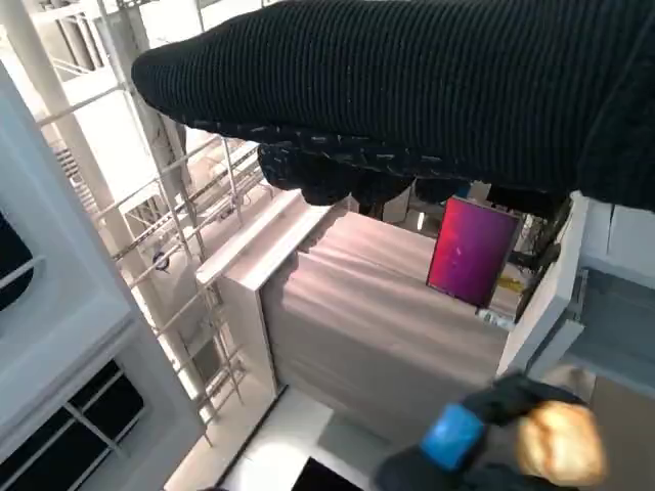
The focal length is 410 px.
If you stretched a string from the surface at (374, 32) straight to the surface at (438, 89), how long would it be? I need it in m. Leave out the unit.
0.014
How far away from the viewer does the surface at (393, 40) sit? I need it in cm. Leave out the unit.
6.5
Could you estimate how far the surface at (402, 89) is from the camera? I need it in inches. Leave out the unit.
2.6
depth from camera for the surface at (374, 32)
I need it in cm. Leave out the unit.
6.7
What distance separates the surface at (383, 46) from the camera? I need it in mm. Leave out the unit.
66
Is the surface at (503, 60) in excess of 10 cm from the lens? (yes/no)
no
